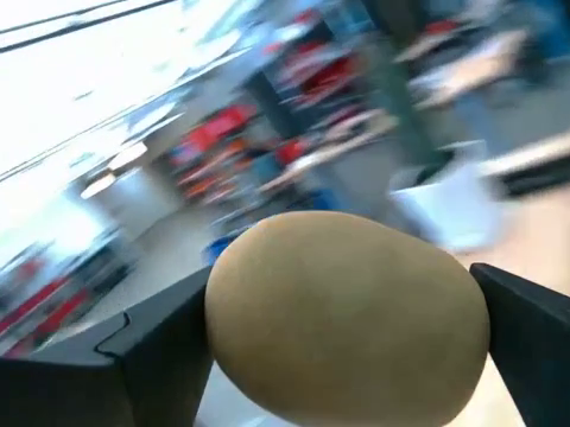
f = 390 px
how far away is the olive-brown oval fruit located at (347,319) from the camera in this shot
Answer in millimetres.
Roughly 77 mm.
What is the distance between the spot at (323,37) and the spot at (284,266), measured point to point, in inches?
Roughly 175.1 in.
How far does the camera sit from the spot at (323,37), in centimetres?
The spot at (323,37) sits about 408.3 cm away.
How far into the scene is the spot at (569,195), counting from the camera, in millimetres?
Close to 554 mm.
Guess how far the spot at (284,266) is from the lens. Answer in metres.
0.081 m or so.
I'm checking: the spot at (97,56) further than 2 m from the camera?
Yep.
